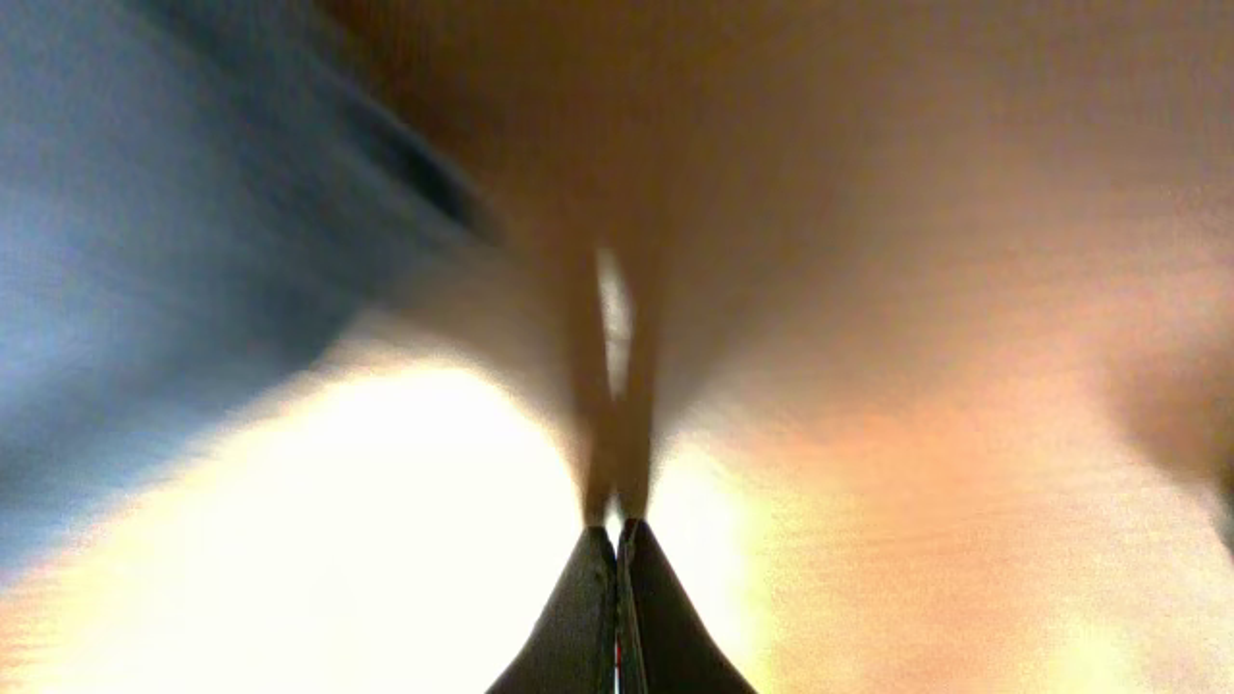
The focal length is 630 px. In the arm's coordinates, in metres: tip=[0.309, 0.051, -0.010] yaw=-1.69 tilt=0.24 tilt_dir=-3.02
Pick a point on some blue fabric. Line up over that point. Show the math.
Blue fabric: at (220, 247)
Where the gripper would land: (608, 538)
Offset right in the picture ≈ -0.041 m
Offset up in the picture ≈ 0.054 m
Picture right, in the arm's axes = (cos(yaw), sin(yaw)) = (cos(-1.69), sin(-1.69)) = (-0.119, -0.993)
Picture up, in the arm's axes = (-sin(yaw), cos(yaw)) = (0.993, -0.119)
Move = offset right × picture right + offset up × picture up = -0.041 × (-0.119, -0.993) + 0.054 × (0.993, -0.119) = (0.059, 0.034) m
Goal = tip + move = (0.309, 0.051) + (0.059, 0.034) = (0.368, 0.085) m
Length of the move = √(0.059² + 0.034²) = 0.068 m
Lined up to begin with (within 0.02 m)? 0.068 ≥ 0.02, so no
